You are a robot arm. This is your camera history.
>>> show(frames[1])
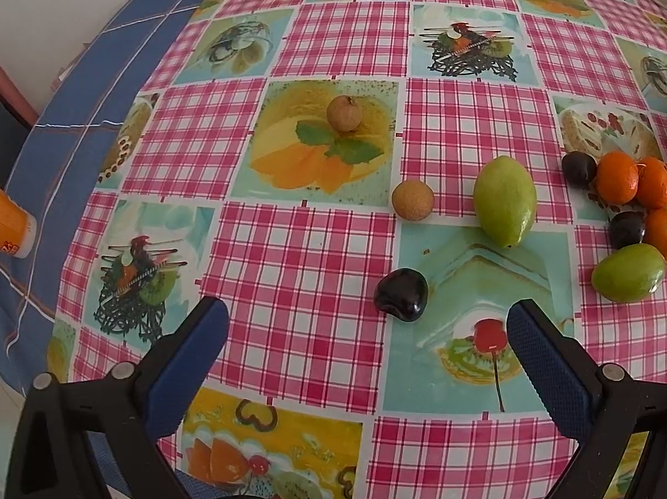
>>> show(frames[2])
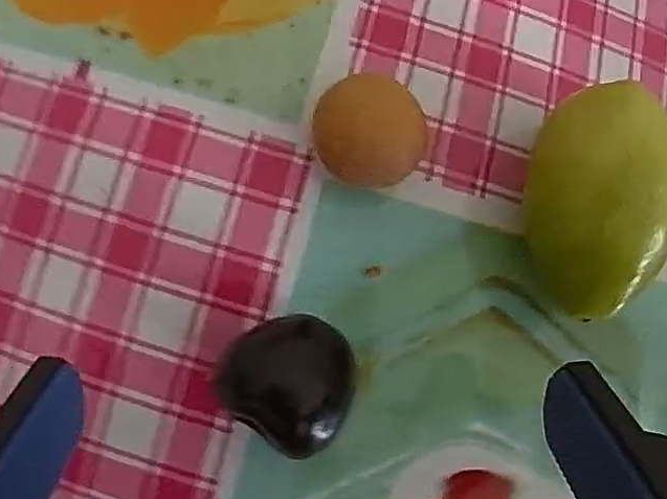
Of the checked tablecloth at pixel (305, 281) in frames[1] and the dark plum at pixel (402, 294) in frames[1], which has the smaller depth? Of the two, the checked tablecloth at pixel (305, 281) in frames[1] and the dark plum at pixel (402, 294) in frames[1], the one nearest the camera is the dark plum.
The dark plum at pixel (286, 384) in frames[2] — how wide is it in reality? In reality, the dark plum at pixel (286, 384) in frames[2] is 1.1 in wide.
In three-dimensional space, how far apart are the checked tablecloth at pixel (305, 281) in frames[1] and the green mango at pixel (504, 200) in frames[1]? The straight-line distance between the checked tablecloth at pixel (305, 281) in frames[1] and the green mango at pixel (504, 200) in frames[1] is 4.9 in.
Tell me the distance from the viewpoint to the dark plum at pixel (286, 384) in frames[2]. The depth of the dark plum at pixel (286, 384) in frames[2] is 4.7 in.
